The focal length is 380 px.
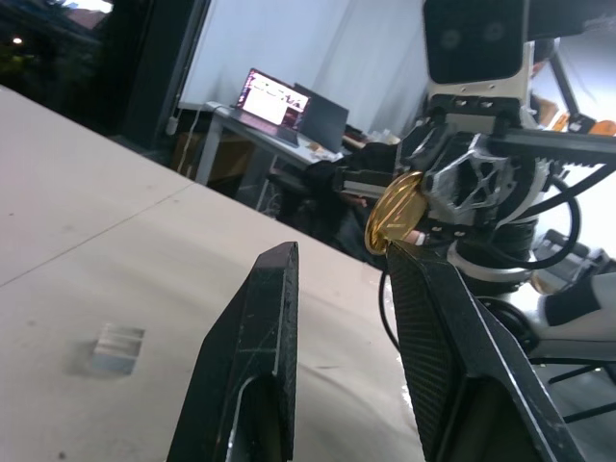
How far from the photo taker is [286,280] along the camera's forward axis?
0.245ft

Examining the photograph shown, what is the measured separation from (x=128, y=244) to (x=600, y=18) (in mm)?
409

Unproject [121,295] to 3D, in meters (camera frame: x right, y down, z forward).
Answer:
(-0.164, 0.055, 0.332)

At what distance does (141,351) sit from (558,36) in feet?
1.035

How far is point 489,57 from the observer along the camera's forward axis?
15.4cm

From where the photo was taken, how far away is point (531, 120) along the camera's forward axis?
151 mm

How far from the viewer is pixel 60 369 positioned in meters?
0.248

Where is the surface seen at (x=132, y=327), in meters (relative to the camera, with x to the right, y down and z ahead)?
(-0.133, 0.072, 0.286)

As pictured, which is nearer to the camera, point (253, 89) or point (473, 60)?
point (473, 60)

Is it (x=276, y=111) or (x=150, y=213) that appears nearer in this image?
(x=150, y=213)

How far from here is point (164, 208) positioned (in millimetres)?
508

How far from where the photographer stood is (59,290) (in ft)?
1.001

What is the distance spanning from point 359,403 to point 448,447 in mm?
310

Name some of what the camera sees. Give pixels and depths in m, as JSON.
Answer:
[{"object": "gold coin", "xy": [396, 211], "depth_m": 0.099}]

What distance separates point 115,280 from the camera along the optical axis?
345mm

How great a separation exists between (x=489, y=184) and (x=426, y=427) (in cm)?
9.0

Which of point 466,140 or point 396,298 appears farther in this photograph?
point 466,140

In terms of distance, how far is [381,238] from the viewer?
99 millimetres
